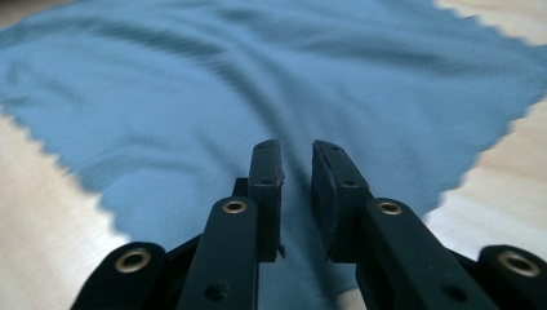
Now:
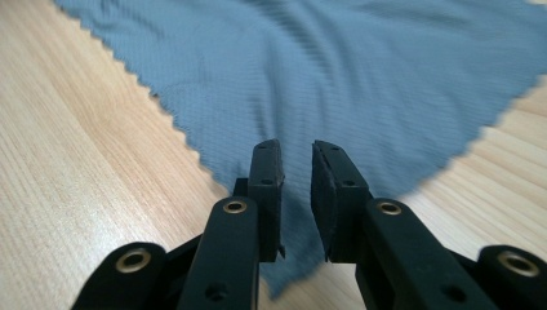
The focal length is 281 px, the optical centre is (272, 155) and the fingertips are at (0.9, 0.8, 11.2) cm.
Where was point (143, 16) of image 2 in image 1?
[61, 82]
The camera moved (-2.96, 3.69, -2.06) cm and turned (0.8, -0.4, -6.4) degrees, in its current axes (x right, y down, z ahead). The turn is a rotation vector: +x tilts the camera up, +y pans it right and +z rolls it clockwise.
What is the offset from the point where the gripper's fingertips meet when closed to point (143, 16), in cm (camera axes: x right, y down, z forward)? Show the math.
Same point in image 1: (61, 82)
Lens distortion: small
Without the rotation = (61, 82) rotated by (-0.8, 0.4, 6.4) degrees = (74, 64)
Shift in x = 74 − 143 = -69 px
Pixels from centre = 74 − 272 = -198 px
Depth = (focal length × move right − pixels from centre × move ahead) / shift = (281 × (-2.96) − (-198) × (-2.06)) / (-69) = (-831.76 − 407.88) / (-69) = -1239.64 / (-69) = 18.0 cm
Right of the camera = (x − centre x) × depth / focal length = (143 − 272) × 18.0 / 281 = -8.3 cm
Down from the camera = (y − centre y) × depth / focal length = (16 − 155) × 18.0 / 281 = -8.9 cm
Offset = (right, down, depth) − fingertips = (-8.3, -8.9, 18.0) − (0.9, 0.8, 11.2) = (-9.2, -9.7, 6.8) cm
Between the fingers? no
